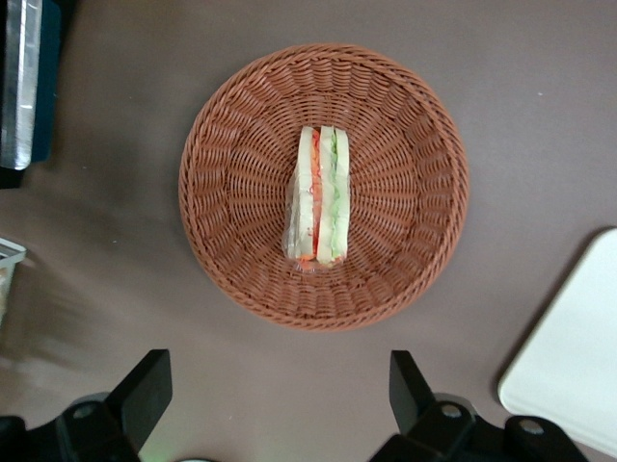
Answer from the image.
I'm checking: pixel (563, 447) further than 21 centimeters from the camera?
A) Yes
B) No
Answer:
B
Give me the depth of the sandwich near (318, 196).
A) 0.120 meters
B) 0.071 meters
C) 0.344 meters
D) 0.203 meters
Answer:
C
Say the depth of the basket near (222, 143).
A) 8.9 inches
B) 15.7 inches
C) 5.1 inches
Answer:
B
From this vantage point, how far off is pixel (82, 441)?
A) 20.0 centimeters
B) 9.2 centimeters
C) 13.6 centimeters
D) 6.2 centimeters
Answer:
B
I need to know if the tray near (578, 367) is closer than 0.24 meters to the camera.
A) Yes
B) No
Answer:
B
